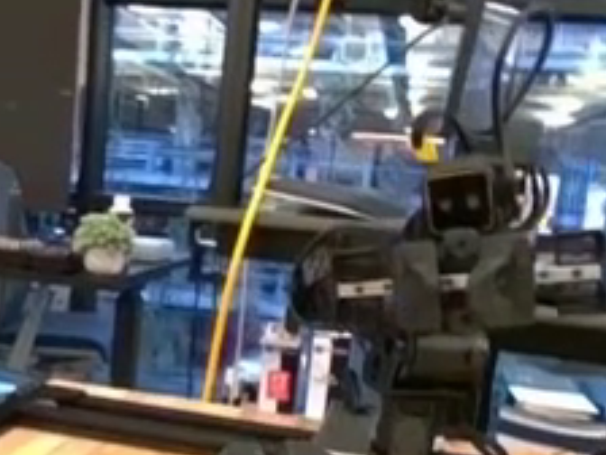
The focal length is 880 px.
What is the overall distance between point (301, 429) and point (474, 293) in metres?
0.334

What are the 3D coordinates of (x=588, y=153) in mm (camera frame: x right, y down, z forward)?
(1144, -288, 3848)

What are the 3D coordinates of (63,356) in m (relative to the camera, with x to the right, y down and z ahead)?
(-0.878, 0.467, 3.098)

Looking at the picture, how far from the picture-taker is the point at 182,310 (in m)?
3.265

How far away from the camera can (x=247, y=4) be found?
128.4 centimetres

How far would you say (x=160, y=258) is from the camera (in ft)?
7.593

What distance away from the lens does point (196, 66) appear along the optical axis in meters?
3.716

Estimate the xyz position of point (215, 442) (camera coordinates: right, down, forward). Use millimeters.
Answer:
(-81, 196, 782)

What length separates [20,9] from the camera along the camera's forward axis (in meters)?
3.636

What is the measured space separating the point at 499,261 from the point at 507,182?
0.079 meters

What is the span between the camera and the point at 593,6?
3.828m

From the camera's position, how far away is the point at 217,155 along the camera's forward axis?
131.1 cm

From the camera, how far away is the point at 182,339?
3.268 meters

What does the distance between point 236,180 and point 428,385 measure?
2.059 feet

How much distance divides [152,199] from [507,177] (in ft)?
10.397

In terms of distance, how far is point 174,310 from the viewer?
3.270 m
